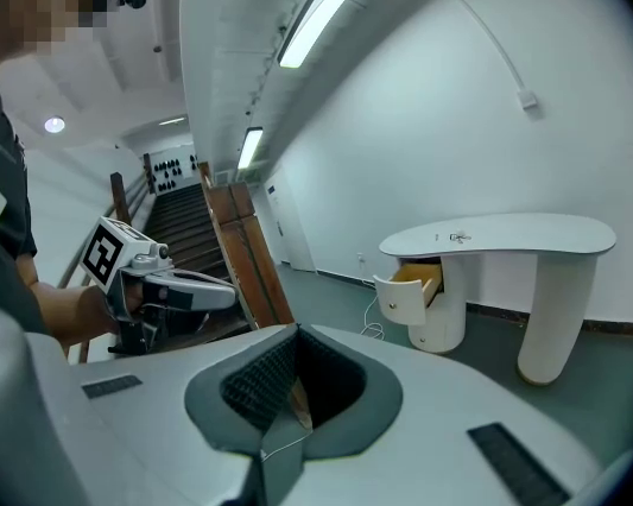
The surface at (348, 299) is at a depth of 216 centimetres.
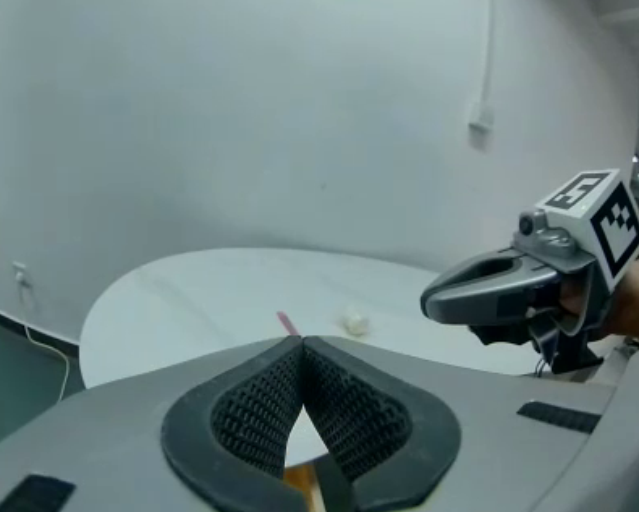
The surface at (173, 248) is at a depth of 74 centimetres.
